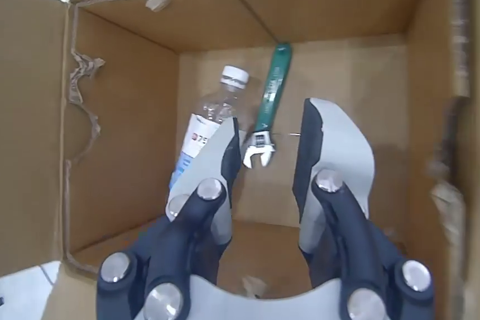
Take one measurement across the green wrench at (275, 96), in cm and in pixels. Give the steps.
True size ≈ 13.4 cm
Endpoints: (259, 154), (290, 44)
Size in the image = √((290 − 259)² + (154 − 44)²) = 114 px
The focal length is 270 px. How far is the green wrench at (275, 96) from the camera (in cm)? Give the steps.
Depth = focal length × true size ÷ size in the image = 270 × 13.4 ÷ 114 = 31.7 cm
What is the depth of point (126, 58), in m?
0.280
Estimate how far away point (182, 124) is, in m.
0.366
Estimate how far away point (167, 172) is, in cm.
36.1
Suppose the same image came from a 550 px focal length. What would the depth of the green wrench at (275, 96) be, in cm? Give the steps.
Depth = focal length × true size ÷ size in the image = 550 × 13.4 ÷ 114 = 64.6 cm
